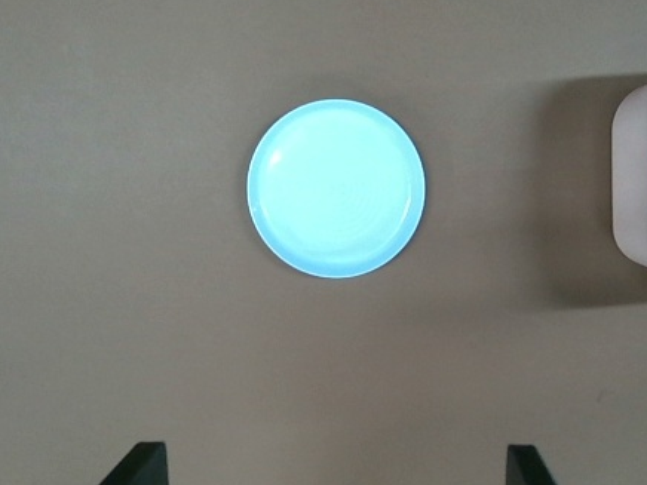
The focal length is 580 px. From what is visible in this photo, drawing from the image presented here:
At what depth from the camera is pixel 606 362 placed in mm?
644

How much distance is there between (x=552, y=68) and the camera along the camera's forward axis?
606 millimetres

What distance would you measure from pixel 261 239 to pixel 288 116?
13.3 cm

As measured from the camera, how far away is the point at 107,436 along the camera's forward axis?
2.138 ft

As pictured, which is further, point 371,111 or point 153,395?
point 153,395

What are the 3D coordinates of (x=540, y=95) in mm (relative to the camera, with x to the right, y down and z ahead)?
(236, -160, 610)

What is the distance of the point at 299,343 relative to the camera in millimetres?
640

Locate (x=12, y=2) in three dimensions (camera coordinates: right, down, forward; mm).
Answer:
(-306, -237, 600)

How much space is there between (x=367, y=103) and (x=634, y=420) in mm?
489

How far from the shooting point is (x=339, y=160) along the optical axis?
0.612 metres

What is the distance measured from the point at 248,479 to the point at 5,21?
0.545 m

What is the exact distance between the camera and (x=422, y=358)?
0.643 m

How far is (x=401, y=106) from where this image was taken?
611mm

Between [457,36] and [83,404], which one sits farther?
[83,404]

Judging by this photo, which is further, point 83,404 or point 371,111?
point 83,404

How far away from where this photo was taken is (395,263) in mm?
631

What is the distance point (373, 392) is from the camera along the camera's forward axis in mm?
647

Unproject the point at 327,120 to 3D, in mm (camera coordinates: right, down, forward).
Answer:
(5, -126, 605)

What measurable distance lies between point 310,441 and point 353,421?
54 mm

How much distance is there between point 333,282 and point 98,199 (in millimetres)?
261

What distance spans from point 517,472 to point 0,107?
2.086ft
